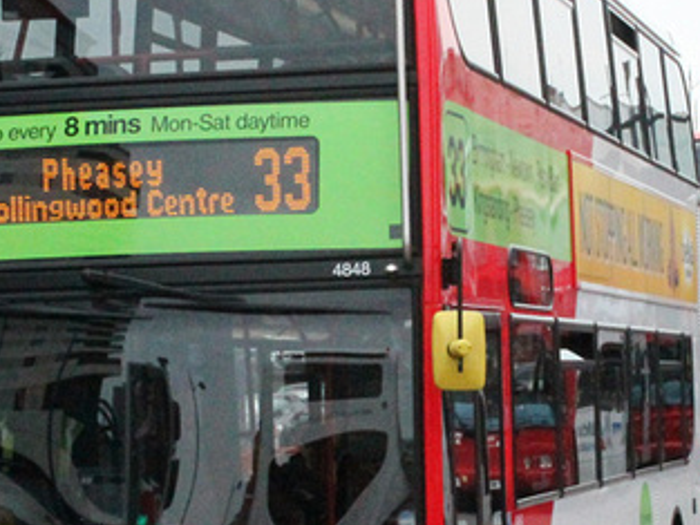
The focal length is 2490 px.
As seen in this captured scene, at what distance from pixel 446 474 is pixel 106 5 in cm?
218

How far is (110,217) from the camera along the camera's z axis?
9.23 metres

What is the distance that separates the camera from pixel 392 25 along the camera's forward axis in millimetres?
9258

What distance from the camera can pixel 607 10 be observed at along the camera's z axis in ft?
46.6

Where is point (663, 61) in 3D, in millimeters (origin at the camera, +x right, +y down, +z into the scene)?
(2041, -1312, 16410)

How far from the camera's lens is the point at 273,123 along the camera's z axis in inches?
362

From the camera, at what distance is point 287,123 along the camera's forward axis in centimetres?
918

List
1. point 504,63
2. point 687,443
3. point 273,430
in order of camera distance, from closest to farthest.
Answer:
point 273,430 < point 504,63 < point 687,443

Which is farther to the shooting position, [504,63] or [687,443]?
[687,443]

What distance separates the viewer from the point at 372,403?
9.03 m

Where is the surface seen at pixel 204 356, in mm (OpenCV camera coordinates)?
(-529, 342, 9049)

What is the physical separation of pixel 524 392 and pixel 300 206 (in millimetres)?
2004

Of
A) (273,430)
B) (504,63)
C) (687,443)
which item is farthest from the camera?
(687,443)

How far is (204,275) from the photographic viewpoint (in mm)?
9097

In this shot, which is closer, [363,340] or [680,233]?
[363,340]

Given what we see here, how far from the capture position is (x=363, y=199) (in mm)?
9117

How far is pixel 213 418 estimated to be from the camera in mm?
8997

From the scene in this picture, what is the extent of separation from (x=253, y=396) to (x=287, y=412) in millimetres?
135

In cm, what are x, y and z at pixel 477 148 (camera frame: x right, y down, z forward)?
(51, -45, 994)

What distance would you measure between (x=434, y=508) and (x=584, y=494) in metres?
3.31

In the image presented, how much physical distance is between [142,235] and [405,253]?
0.98 meters

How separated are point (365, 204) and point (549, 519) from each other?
103 inches

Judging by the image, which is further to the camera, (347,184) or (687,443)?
(687,443)
